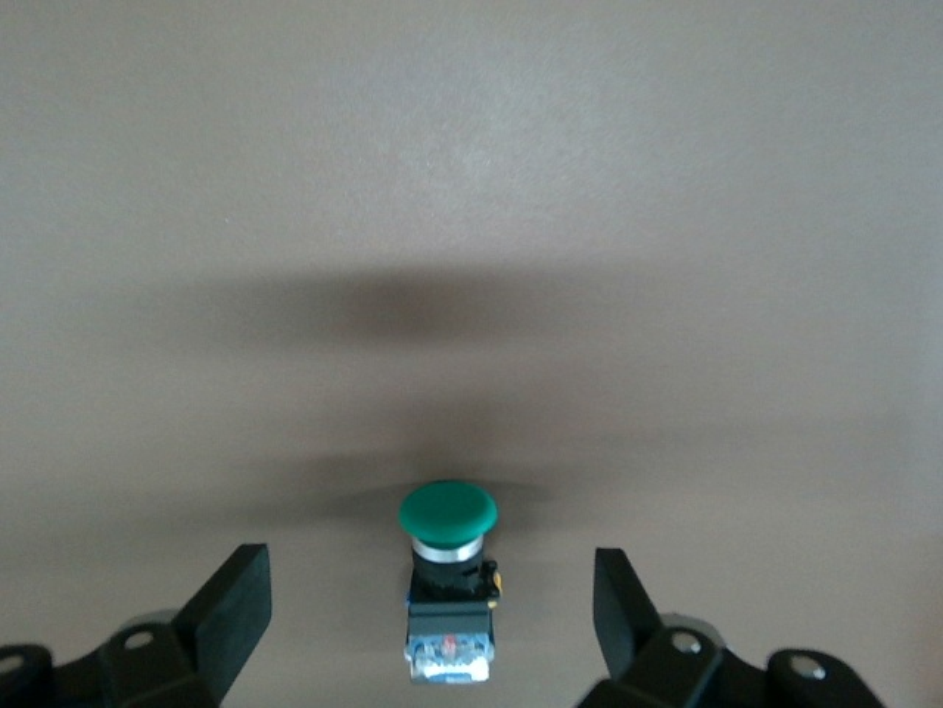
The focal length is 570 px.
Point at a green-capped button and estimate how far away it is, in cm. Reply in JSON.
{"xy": [448, 512], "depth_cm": 22.4}
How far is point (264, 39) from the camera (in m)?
0.203
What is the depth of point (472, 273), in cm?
22.3
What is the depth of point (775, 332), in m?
0.231
